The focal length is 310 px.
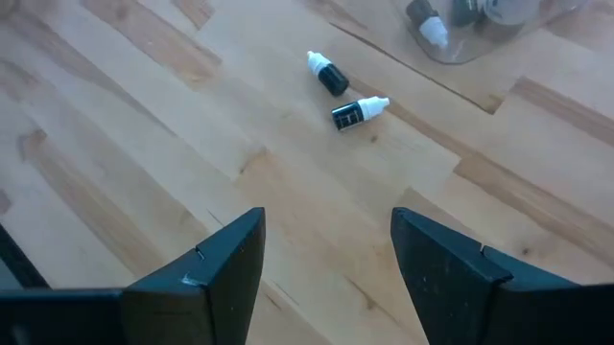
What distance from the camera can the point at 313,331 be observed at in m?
0.241

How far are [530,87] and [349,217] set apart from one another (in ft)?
0.592

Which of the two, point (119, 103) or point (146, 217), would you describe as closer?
point (146, 217)

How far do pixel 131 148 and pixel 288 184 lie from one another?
0.548 ft

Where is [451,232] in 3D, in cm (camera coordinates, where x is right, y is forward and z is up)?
(3.9, 8.3, -1.6)

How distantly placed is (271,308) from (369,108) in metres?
0.180

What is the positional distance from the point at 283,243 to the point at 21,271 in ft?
0.873

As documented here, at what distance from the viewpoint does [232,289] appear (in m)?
0.072

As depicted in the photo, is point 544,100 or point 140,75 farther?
point 140,75

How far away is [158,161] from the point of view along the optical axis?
30.1 cm

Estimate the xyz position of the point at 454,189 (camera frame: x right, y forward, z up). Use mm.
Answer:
(116, 245, -14)

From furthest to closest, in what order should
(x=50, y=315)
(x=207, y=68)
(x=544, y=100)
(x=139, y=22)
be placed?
(x=139, y=22) > (x=207, y=68) > (x=544, y=100) > (x=50, y=315)

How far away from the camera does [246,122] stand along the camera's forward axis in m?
0.292

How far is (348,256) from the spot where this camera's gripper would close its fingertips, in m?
0.149

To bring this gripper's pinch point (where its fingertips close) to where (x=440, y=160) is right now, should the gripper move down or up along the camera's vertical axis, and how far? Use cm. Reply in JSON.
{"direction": "up", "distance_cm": 2.8}

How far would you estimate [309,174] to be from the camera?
0.270 metres

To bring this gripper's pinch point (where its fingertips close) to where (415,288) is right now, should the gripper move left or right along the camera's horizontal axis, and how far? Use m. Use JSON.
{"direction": "right", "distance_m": 0.021}

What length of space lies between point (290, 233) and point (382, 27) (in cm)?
20.5

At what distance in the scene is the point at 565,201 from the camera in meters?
0.228

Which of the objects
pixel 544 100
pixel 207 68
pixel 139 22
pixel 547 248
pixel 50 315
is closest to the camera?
pixel 50 315

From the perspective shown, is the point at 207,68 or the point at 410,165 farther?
the point at 207,68

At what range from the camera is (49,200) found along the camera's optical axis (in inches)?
12.42

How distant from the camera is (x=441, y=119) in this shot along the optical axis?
0.259 m

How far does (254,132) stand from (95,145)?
174 mm

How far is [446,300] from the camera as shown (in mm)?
73

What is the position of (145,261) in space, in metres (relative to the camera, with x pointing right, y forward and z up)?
(-0.145, 0.280, -0.081)

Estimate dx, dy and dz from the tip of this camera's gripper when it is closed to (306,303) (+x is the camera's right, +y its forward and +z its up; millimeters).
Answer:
(-10, 137, -86)
